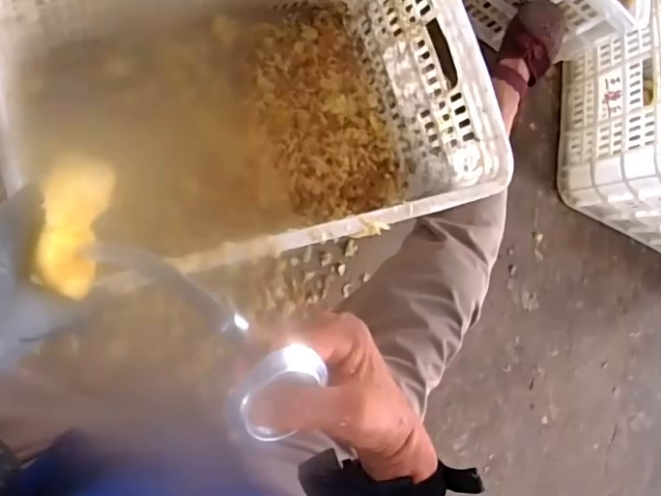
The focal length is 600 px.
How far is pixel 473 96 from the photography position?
2.156 feet

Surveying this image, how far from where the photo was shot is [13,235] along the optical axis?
0.281 metres

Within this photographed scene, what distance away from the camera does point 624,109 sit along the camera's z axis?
91.9 centimetres

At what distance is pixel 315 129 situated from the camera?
830mm

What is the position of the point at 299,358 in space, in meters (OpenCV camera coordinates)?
(-0.016, 0.061, 0.327)

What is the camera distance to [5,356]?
270 millimetres

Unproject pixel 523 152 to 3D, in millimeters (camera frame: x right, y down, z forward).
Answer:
(354, -168, 1024)

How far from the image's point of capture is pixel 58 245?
0.288 m

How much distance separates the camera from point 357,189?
84.2 centimetres

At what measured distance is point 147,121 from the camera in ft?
2.444

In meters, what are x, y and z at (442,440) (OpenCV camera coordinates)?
(0.193, 0.302, 0.920)

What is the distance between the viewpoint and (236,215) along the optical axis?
77.6 cm
